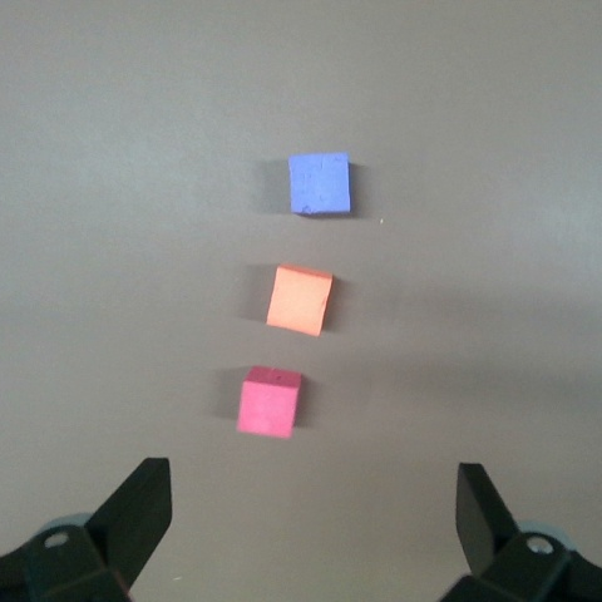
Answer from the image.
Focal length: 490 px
Query: Sideways move to line up with the point at (269, 401), please. Roughly is fine.
Result: left 75 millimeters
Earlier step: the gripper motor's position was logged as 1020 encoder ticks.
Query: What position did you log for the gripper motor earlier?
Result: The gripper motor's position was logged as 1020 encoder ticks.
Query: Operator check: the orange block at (300, 300) left or right of TCP?
Result: left
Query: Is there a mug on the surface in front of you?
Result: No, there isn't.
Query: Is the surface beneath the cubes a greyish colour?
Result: Yes, it's greyish.
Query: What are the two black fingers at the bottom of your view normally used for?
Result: They are normally used for gripping and picking up objects.
